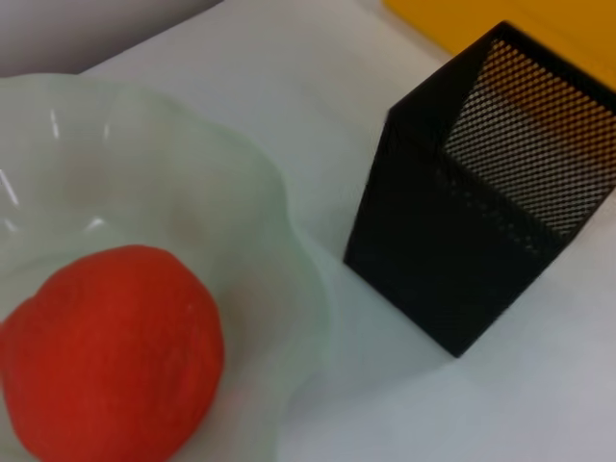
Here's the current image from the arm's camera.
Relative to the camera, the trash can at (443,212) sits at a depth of 8.3 inches.
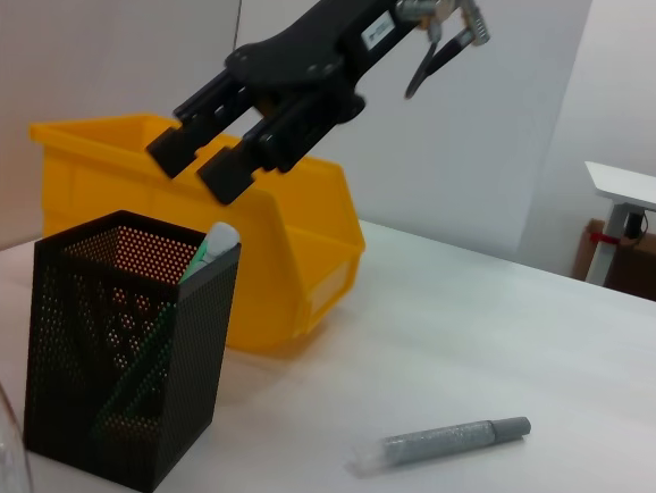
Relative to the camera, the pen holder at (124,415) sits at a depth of 12.6 inches.
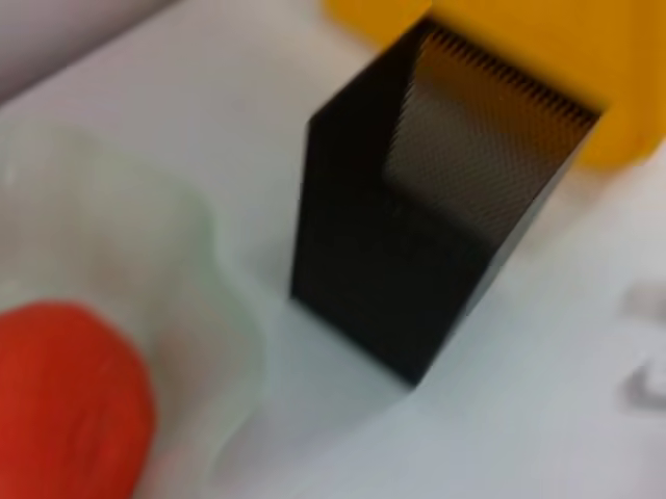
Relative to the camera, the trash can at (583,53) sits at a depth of 11.5 inches.
